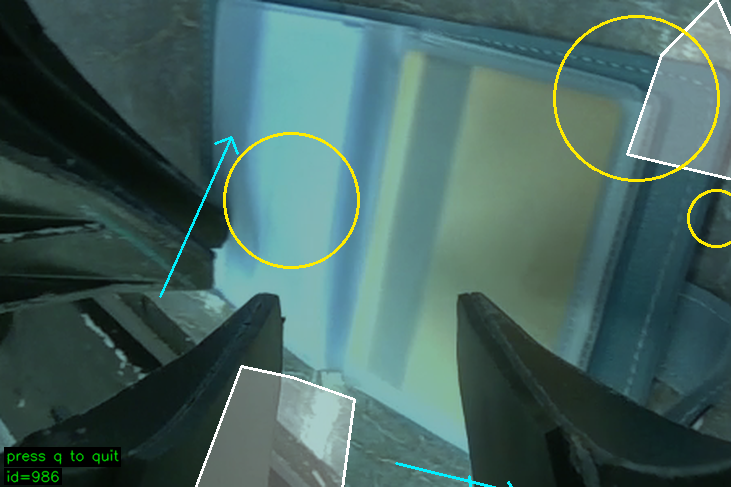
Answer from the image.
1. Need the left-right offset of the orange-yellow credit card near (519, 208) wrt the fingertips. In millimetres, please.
Right by 35 millimeters.
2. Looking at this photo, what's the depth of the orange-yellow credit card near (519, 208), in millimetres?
163 millimeters.
